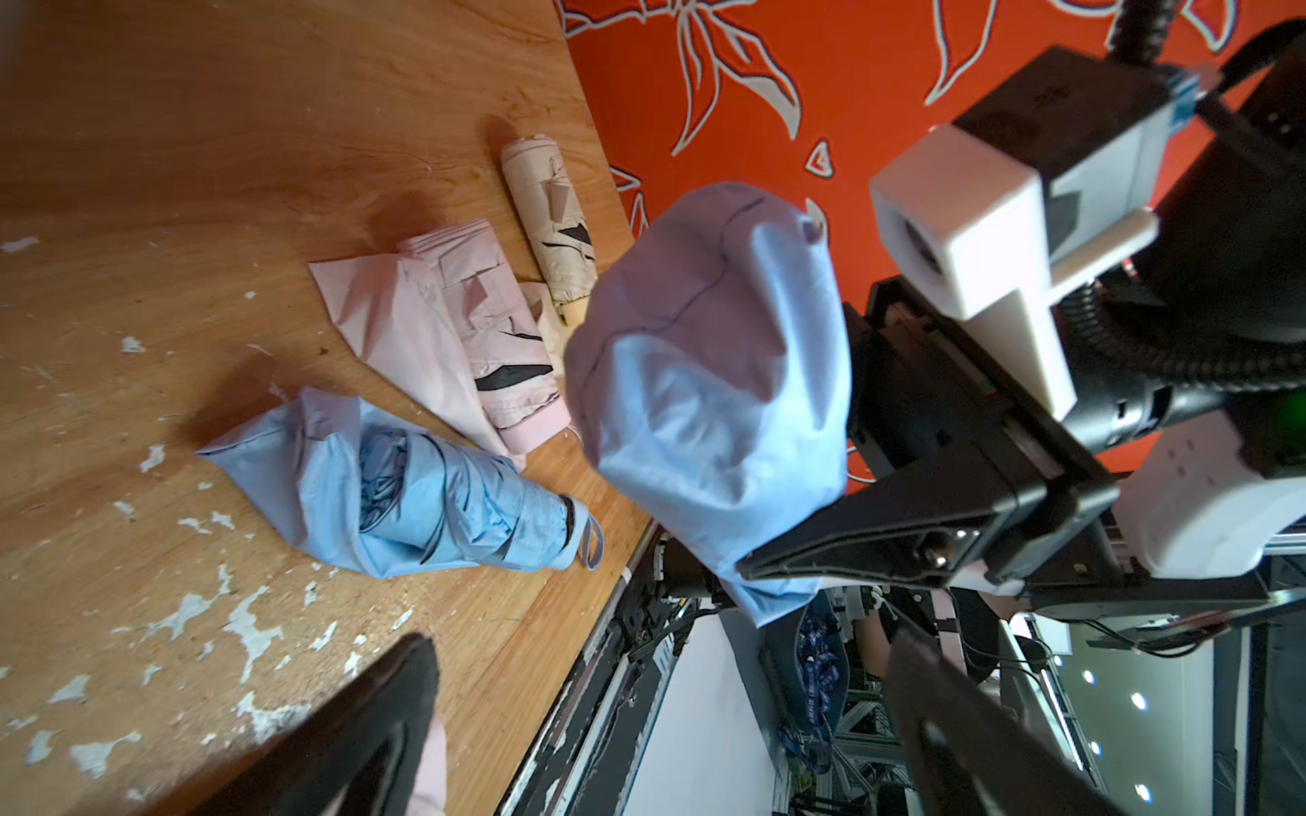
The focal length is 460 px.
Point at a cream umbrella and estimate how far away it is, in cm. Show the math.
Pixel: (551, 211)
Edges: (528, 240), (584, 218)
Size in pixels = √((584 − 528)² + (240 − 218)²) = 60 px
Real size ≈ 5.5 cm
Distance = focal length × real size / size in pixels = 460 × 5.5 / 60 = 42.2 cm
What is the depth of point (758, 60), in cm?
58.5
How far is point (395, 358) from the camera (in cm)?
27.0
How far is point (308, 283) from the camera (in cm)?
25.5
